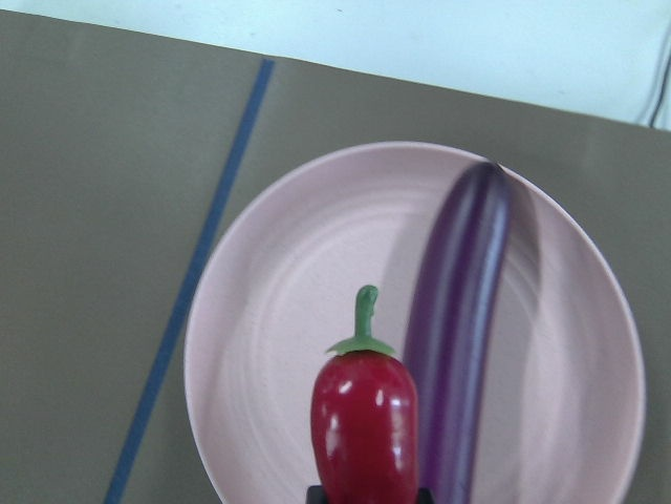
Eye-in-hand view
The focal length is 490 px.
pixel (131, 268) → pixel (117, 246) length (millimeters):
20
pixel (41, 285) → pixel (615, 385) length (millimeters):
350
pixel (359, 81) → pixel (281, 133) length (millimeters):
62
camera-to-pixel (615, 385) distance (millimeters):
236
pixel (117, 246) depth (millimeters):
326
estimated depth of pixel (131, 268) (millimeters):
320
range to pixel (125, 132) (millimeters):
347
